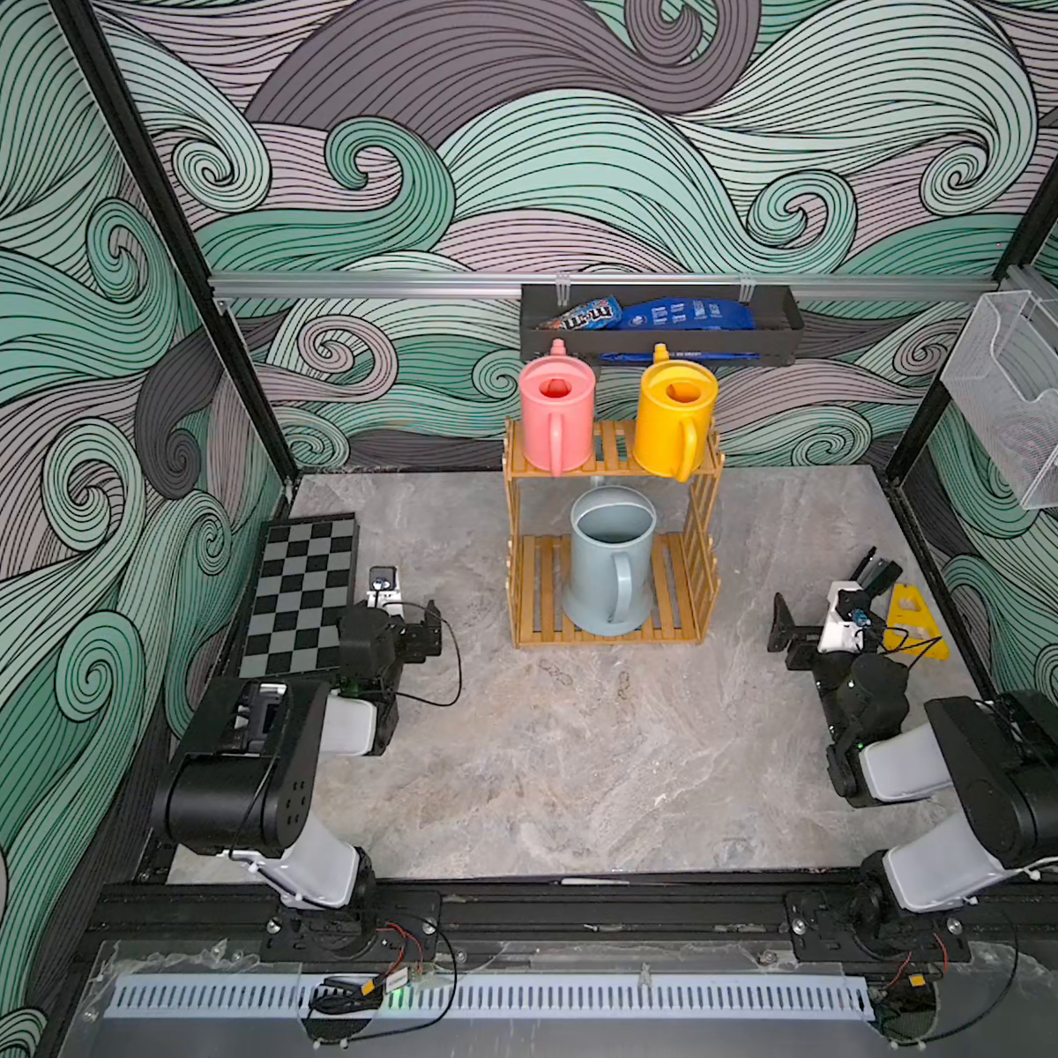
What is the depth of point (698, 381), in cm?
78.5
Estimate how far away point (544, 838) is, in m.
0.82
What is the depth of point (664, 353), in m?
0.85
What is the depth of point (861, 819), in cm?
82.6
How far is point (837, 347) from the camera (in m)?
1.07
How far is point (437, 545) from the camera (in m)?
1.12
